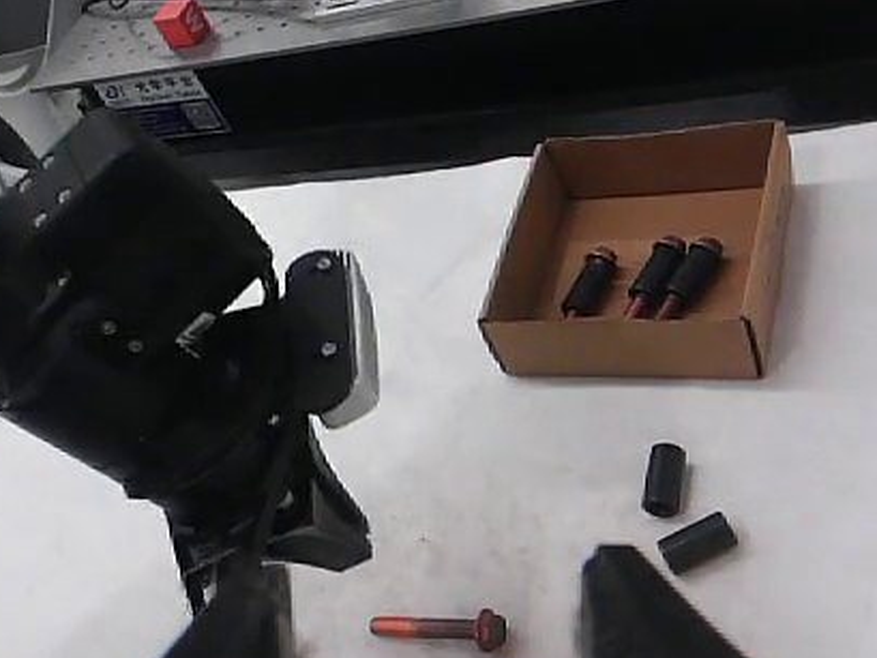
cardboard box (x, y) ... 616,348
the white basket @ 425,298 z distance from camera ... Not in the image
